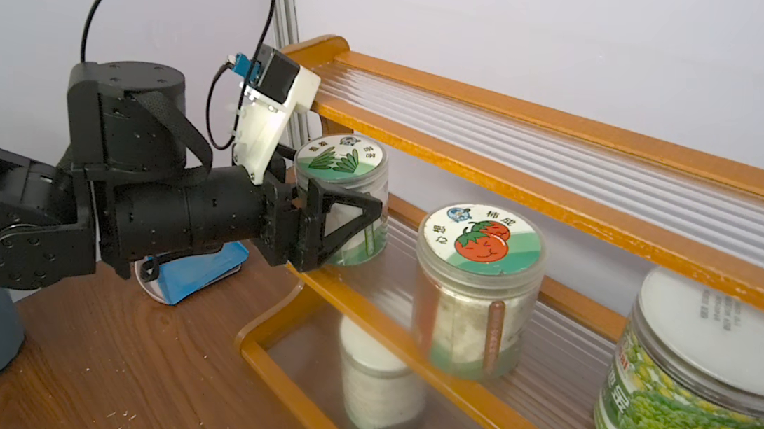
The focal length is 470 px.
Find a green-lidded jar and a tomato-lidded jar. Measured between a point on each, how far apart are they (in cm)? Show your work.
Green-lidded jar: at (343, 160), depth ≈ 41.6 cm
Tomato-lidded jar: at (477, 294), depth ≈ 29.9 cm
Offset across the image ≈ 12.2 cm
Depth offset = 41.6 − 29.9 = 11.7 cm
Total distance = √(offset across the image² + depth offset²) = √(12.2² + 11.7²) = 16.9 cm
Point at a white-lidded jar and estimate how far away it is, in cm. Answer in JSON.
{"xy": [708, 414], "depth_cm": 22.3}
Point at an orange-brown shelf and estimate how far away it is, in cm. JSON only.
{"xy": [650, 154], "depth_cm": 27.9}
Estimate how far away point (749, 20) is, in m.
0.363
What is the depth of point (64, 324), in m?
0.641
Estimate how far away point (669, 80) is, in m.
0.419
